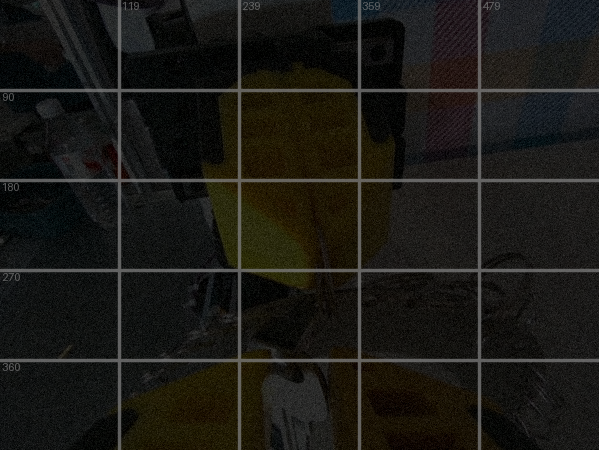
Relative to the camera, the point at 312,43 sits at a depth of 12.2 centimetres.
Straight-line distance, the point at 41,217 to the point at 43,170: 21.6 centimetres.
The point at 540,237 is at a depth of 52.1 centimetres.
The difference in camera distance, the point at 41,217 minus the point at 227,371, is 55.7 centimetres.
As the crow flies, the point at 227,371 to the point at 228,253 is 3.4 centimetres.
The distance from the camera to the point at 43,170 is 79.3 centimetres.
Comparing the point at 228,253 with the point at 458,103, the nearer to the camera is the point at 228,253.
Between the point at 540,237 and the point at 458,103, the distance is 29.7 centimetres.
